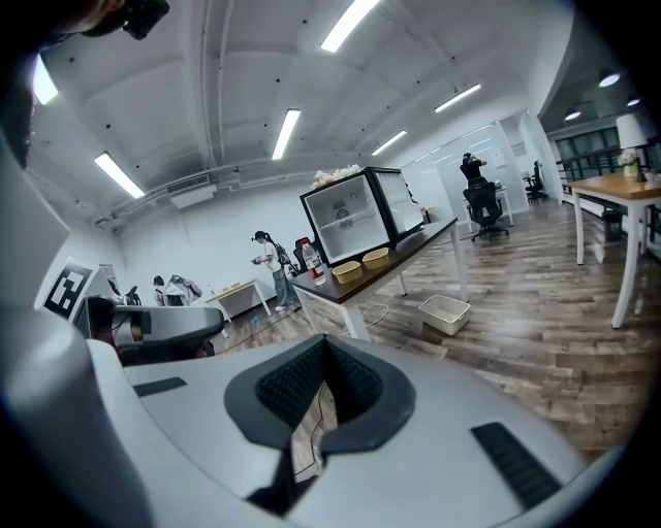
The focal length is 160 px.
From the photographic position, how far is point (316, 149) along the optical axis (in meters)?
4.253

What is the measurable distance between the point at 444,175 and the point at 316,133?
377.1 cm

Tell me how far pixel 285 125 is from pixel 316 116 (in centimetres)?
165.1

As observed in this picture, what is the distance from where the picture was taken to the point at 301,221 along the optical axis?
411.4cm

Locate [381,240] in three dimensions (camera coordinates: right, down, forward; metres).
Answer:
(0.327, -0.120, 0.926)

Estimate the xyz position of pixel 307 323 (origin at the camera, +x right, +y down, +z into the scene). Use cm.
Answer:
(-29.2, 87.9, 207.0)

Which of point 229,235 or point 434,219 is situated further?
point 434,219

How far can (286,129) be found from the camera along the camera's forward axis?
81.20 inches

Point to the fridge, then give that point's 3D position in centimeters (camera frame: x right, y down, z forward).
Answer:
(356, 215), at (20.4, -32.5, 108.5)

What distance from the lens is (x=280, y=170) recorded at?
3763 millimetres

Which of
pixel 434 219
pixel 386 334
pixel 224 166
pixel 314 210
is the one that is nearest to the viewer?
pixel 314 210

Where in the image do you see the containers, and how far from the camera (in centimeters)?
[347, 272], 61.6 centimeters

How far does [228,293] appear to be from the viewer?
269.2 cm

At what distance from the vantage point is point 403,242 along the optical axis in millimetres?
918

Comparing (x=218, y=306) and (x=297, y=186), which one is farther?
(x=297, y=186)

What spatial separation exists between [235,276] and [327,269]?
10.602 ft

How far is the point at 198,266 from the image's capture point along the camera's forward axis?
302.4 cm

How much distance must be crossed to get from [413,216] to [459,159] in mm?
4159

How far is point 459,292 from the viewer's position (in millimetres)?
1319
